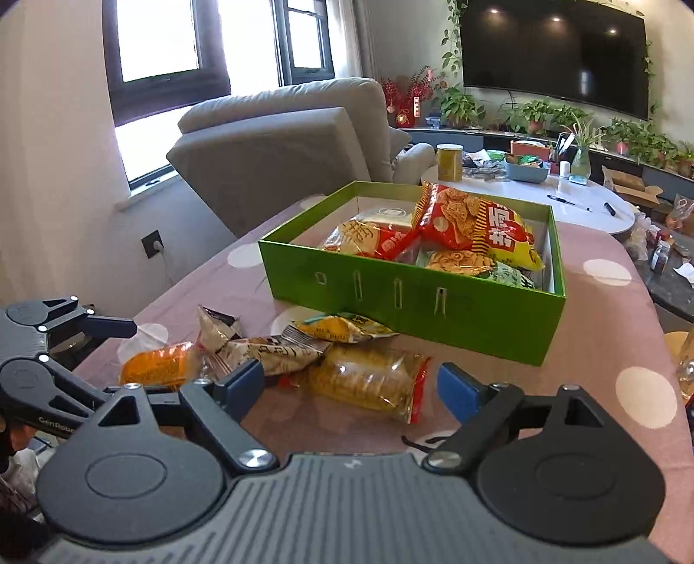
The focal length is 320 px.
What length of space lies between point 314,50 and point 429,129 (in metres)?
1.06

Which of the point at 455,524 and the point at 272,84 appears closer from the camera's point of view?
the point at 455,524

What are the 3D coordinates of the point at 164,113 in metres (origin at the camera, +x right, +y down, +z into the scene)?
(-0.780, -0.738, 1.023)

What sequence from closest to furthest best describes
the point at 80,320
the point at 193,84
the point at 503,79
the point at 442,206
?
the point at 80,320 → the point at 442,206 → the point at 193,84 → the point at 503,79

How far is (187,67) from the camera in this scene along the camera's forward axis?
41.45 inches

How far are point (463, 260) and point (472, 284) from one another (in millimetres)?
60

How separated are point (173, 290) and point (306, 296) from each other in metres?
0.20

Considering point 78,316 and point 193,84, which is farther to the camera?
point 193,84

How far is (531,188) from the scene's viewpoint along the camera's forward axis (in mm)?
890

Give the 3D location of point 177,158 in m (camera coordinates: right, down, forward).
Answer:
(-0.476, -0.362, 0.735)

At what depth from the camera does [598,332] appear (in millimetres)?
241

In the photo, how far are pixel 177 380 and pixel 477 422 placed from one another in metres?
0.22

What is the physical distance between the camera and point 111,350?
0.28 meters

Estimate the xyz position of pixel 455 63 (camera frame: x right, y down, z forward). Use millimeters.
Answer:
(806, -1750, 1935)

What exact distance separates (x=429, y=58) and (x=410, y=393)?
265.9 cm

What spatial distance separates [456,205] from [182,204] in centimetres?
117.9

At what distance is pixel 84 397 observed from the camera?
13.9 centimetres

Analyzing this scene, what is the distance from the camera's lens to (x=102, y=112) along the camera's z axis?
702 mm

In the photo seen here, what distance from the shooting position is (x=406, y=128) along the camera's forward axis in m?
2.25

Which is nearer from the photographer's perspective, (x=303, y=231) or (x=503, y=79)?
(x=303, y=231)

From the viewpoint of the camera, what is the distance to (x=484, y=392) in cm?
9.3

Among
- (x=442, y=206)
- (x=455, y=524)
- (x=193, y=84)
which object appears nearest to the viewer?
(x=455, y=524)

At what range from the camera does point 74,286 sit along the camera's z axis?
2.498 feet
